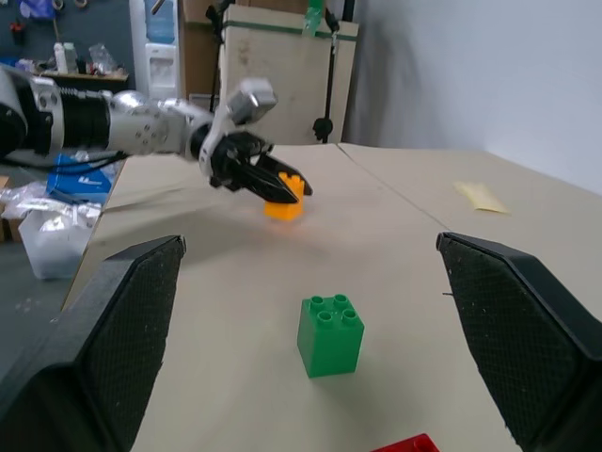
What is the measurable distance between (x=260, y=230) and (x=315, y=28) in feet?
3.406

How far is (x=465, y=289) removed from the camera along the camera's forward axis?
0.090 meters

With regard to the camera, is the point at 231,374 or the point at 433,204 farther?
the point at 433,204

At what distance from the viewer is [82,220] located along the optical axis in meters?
1.281

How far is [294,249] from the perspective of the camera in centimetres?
37.2

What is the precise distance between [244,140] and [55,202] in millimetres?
1156

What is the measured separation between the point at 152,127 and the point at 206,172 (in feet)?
0.235

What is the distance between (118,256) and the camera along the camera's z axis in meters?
0.079

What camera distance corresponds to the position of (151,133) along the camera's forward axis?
39.0 centimetres

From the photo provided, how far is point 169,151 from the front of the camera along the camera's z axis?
422 millimetres

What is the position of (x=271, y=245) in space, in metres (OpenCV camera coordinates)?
(-0.024, 0.021, 0.376)

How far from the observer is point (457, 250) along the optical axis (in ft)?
0.308

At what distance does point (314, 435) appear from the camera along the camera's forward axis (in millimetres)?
194

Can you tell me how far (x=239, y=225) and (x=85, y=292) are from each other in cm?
34.0

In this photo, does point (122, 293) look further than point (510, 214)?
No

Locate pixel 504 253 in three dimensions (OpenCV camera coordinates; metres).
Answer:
(0.045, 0.006, 0.078)

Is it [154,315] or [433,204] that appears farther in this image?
[433,204]

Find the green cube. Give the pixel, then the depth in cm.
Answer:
(331, 335), 22.2 cm
